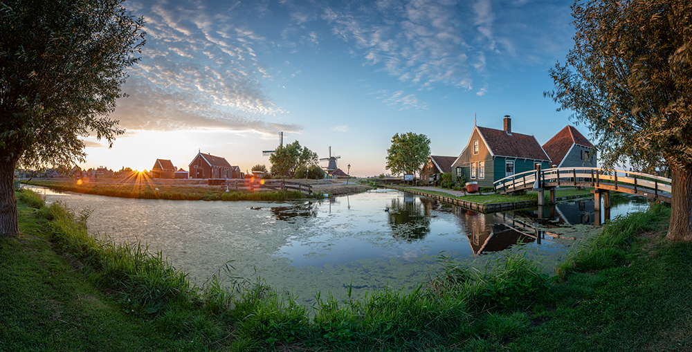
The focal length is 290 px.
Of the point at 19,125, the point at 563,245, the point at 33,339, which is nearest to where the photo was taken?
the point at 33,339

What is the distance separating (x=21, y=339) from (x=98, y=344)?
900 millimetres

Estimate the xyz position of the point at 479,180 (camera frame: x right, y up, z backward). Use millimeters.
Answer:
(13319, -484, -29297)

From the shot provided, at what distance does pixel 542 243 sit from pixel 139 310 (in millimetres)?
11357

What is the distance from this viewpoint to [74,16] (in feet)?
22.5

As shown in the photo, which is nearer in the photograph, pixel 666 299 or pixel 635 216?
pixel 666 299

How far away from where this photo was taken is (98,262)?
20.6 feet

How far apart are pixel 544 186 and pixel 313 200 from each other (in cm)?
1733

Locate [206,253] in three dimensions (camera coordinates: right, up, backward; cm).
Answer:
(-416, -231, -873)

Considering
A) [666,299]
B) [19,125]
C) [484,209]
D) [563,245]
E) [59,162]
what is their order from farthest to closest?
[484,209]
[563,245]
[59,162]
[19,125]
[666,299]

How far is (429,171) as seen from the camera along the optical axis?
45.4 m

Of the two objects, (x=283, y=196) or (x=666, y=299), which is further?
(x=283, y=196)

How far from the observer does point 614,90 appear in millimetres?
7250

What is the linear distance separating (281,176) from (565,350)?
57.8 metres

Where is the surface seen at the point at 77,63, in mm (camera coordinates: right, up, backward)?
(-6378, 2666, -6969)

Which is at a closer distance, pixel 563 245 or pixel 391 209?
pixel 563 245

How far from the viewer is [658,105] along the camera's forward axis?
6.73 meters

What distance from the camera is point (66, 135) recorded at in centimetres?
750

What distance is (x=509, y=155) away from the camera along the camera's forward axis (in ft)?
91.4

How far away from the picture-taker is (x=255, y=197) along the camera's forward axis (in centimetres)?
2441

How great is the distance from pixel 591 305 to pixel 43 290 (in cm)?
878

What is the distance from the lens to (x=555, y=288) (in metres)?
5.43

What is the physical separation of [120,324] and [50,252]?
4.14m
